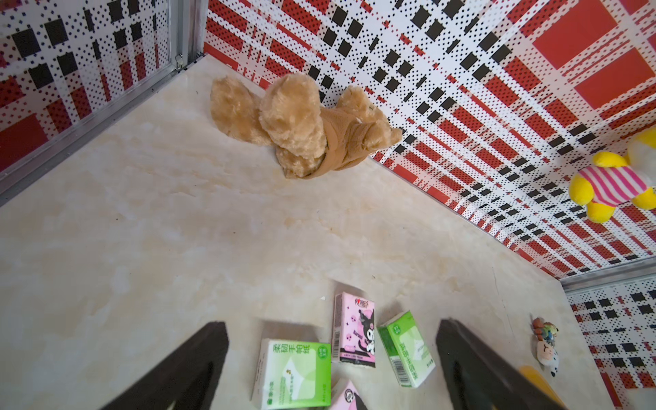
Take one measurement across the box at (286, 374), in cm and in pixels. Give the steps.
Real size ≈ 7.7 cm
Opposite edges: (255, 374), (330, 376)
Apparent size = √((330 - 255)² + (376 - 374)²) = 75 px
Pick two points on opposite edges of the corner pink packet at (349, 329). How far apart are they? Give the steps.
Real size ≈ 5.4 cm
Opposite edges: (333, 329), (374, 330)
Apparent size = √((374 - 333)² + (330 - 329)²) = 41 px
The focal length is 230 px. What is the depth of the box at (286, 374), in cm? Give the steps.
Depth = focal length · real size / apparent size = 230 · 7.7 / 75 = 23.6 cm
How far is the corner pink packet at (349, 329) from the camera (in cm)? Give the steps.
Depth = focal length · real size / apparent size = 230 · 5.4 / 41 = 30.3 cm
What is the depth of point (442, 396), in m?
0.331
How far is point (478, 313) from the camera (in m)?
0.456
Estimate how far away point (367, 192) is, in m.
0.467
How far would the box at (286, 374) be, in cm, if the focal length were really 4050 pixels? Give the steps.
Depth = focal length · real size / apparent size = 4050 · 7.7 / 75 = 415.8 cm
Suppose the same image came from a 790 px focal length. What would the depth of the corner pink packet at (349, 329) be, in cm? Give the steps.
Depth = focal length · real size / apparent size = 790 · 5.4 / 41 = 104.0 cm
